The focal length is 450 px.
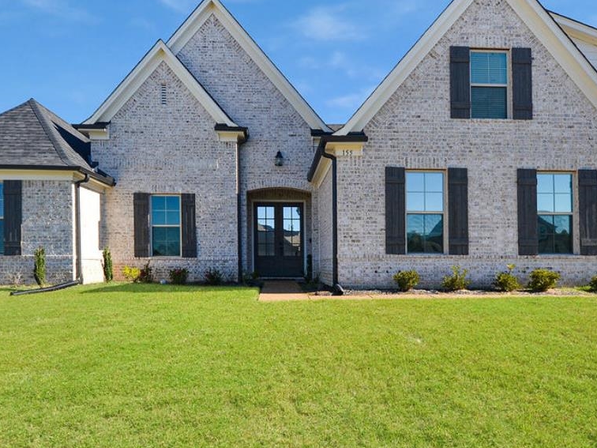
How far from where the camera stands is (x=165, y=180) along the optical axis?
13.7m

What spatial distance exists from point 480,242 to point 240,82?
30.1 ft

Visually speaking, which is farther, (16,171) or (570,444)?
(16,171)

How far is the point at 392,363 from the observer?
5.17 m

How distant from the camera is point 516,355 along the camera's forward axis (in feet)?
17.9

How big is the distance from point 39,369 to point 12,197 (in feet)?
28.6

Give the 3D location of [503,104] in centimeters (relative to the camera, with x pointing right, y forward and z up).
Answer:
(496, 1117, 286)

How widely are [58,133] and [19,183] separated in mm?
2582

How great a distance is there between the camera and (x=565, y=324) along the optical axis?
663cm

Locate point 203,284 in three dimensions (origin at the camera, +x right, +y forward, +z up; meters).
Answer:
(-2.86, 13.24, -1.82)

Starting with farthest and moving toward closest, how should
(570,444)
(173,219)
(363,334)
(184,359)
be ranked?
(173,219), (363,334), (184,359), (570,444)

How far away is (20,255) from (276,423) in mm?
10851

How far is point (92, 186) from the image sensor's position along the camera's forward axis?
510 inches

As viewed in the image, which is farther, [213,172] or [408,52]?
[213,172]

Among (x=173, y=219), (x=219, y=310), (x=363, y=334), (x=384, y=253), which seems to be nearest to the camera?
(x=363, y=334)

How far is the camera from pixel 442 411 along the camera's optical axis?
422 centimetres

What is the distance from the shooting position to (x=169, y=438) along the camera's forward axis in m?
3.64

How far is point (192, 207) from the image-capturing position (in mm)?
13630

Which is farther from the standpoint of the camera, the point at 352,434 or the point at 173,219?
the point at 173,219

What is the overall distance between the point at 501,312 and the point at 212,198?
9055 mm

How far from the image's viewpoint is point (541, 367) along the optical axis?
202 inches

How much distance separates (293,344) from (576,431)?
3120mm

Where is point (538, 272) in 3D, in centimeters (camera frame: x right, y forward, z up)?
(541, 1015, -113)
